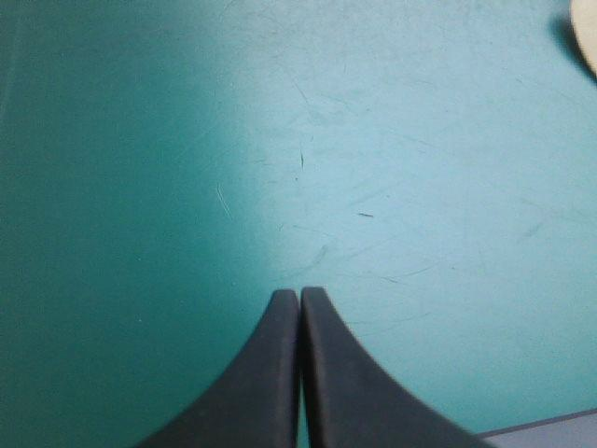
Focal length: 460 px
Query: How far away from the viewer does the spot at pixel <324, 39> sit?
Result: 29.3 centimetres
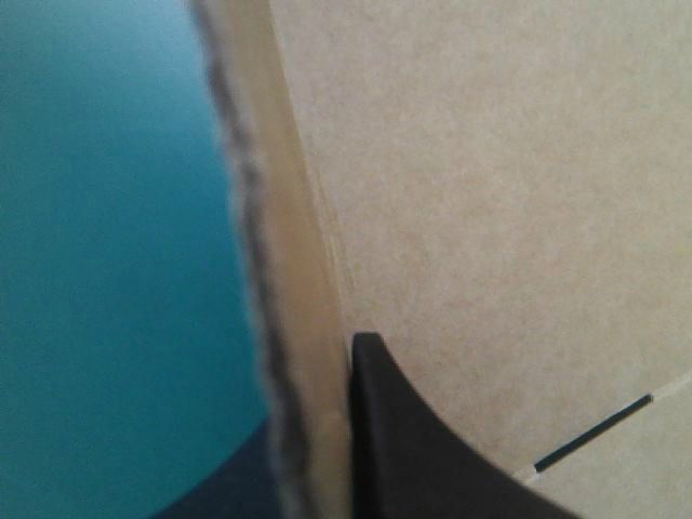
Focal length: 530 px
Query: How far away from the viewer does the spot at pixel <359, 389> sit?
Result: 9.5 centimetres
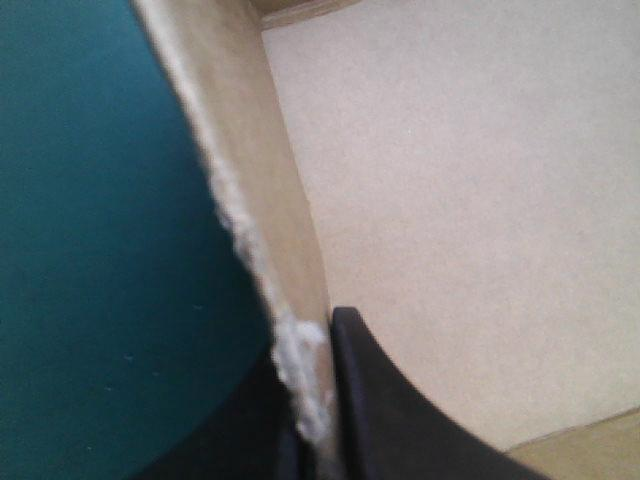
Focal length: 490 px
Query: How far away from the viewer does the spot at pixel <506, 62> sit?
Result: 15.6 centimetres
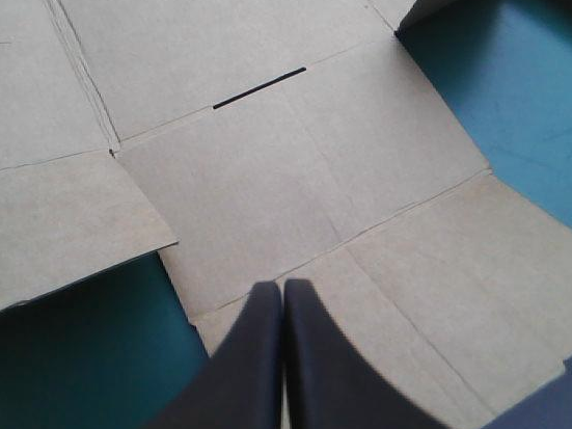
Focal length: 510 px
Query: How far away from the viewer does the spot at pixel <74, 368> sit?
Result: 23.5 centimetres
